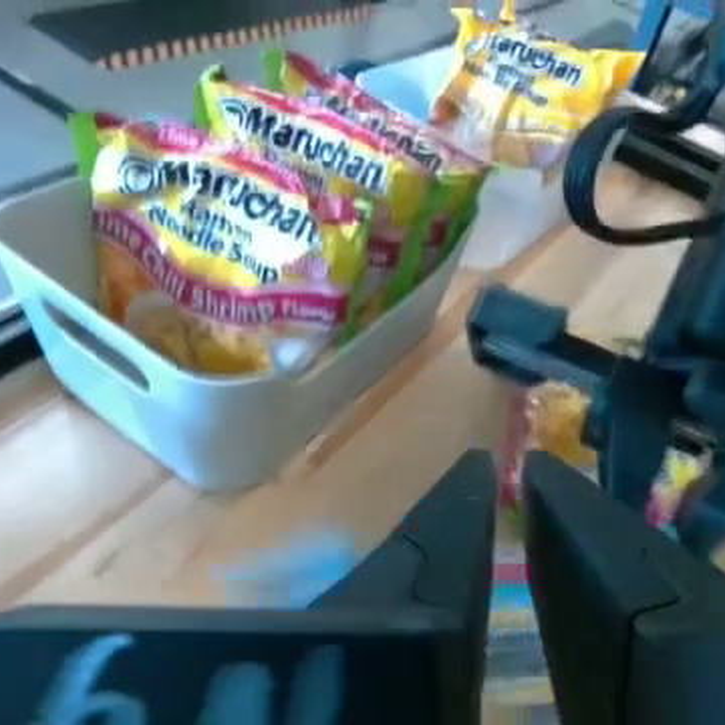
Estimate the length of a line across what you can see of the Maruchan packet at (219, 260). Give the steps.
True span ≈ 12.2 cm
Edge pixels: (94, 203), (348, 320)
Span in pixels = √((348 - 94)² + (320 - 203)²) = 280 px
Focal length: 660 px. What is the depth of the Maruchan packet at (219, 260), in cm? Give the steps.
Depth = focal length × true span / span in pixels = 660 × 12.2 / 280 = 28.8 cm
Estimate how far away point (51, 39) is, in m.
2.321
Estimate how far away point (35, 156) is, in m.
1.834
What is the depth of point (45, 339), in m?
0.274
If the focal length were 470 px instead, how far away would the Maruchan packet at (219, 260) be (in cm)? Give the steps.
Depth = focal length × true span / span in pixels = 470 × 12.2 / 280 = 20.5 cm
